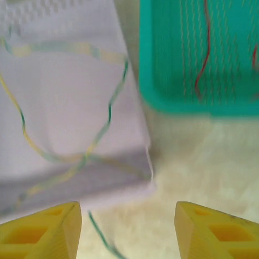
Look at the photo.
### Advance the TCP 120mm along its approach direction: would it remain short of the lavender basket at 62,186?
yes

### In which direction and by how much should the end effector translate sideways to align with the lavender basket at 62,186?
Looks like 90mm left.

